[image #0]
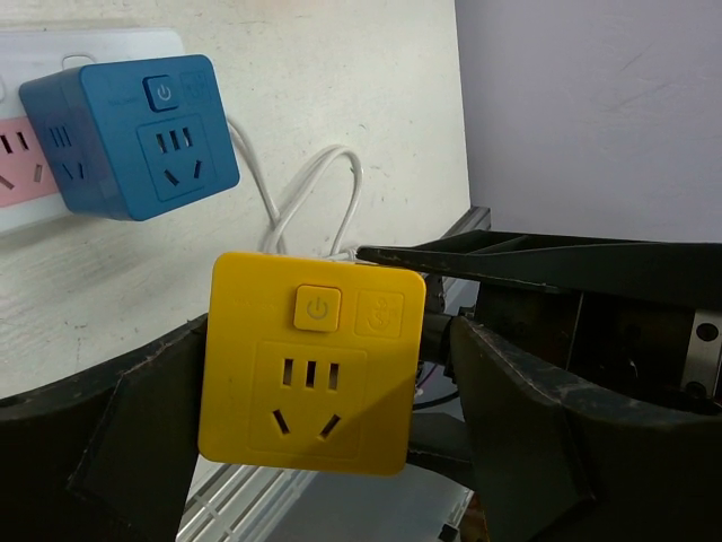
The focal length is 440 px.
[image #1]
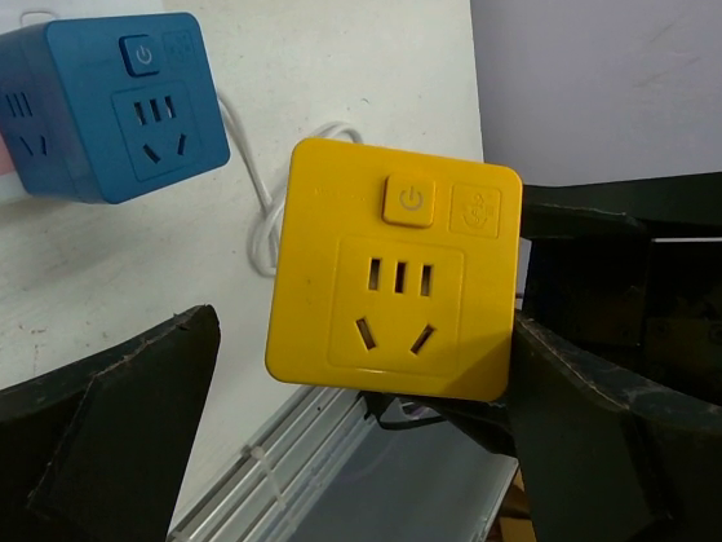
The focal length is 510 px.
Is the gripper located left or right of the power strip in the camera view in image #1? right
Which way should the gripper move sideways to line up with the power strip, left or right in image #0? left
